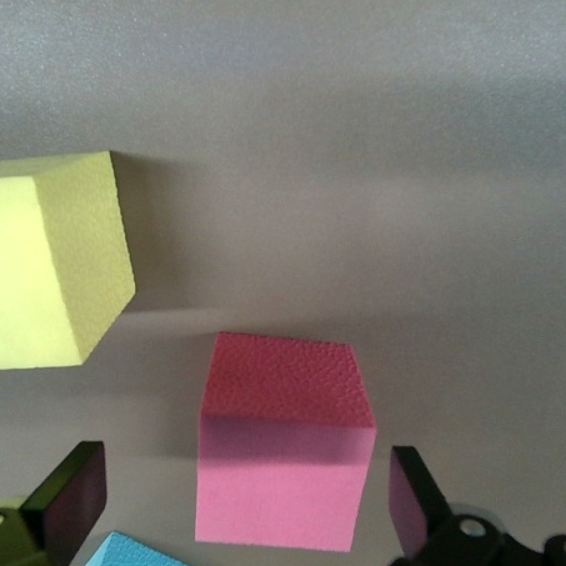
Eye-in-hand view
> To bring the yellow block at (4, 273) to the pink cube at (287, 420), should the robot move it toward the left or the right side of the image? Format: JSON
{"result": "right"}
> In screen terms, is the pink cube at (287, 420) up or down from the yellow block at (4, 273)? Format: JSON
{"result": "down"}
